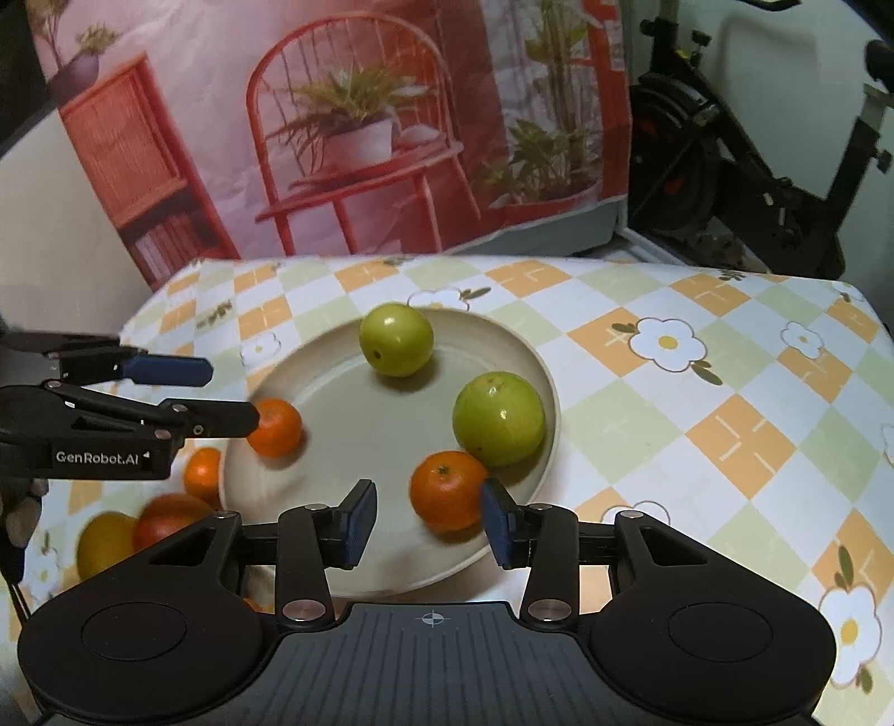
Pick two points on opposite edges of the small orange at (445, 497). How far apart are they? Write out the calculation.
Physical size ~ 3.9 cm
Edges: (439, 533), (453, 451)
Size in pixels = sqrt((453 - 439)**2 + (533 - 451)**2) = 83 px
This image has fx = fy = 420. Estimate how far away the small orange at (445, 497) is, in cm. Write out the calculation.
Depth = focal length * physical size / size in pixels = 420 * 3.9 / 83 = 19.7 cm
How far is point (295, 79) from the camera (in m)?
0.586
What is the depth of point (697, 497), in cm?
17.5
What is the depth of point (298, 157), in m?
0.698
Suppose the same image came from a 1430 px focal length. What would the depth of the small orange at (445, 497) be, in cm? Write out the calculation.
Depth = focal length * physical size / size in pixels = 1430 * 3.9 / 83 = 67.2 cm
